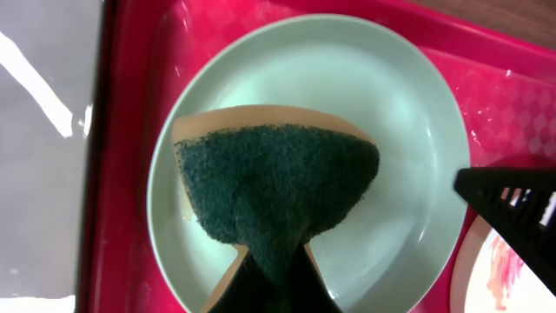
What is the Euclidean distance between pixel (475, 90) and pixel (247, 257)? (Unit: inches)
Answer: 8.0 inches
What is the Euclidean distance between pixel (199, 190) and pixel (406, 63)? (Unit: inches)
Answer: 5.8 inches
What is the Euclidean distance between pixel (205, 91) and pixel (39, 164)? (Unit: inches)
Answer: 3.3 inches
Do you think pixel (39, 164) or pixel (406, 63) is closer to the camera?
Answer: pixel (39, 164)
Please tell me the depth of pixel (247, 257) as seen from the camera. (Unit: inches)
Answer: 3.1 inches
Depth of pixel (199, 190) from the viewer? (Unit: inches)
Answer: 2.9 inches
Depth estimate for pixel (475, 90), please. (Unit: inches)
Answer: 7.7 inches
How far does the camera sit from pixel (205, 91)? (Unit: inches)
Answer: 5.6 inches
